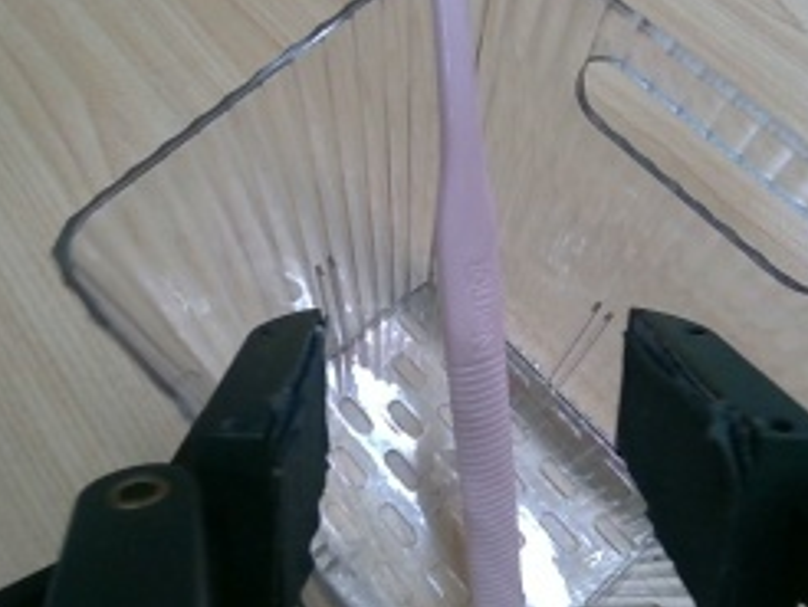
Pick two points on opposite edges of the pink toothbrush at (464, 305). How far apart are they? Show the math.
Real size: about 1.1 cm
Endpoints: (440, 308), (499, 303)
Size in pixels = sqrt((499 - 440)^2 + (308 - 303)^2) = 59 px
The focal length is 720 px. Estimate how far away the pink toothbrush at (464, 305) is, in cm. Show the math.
Depth = focal length * real size / size in pixels = 720 * 1.1 / 59 = 13.4 cm
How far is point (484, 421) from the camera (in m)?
0.142
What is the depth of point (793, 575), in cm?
7.5
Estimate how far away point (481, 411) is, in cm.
14.1
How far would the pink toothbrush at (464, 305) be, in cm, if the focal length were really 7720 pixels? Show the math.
Depth = focal length * real size / size in pixels = 7720 * 1.1 / 59 = 143.9 cm
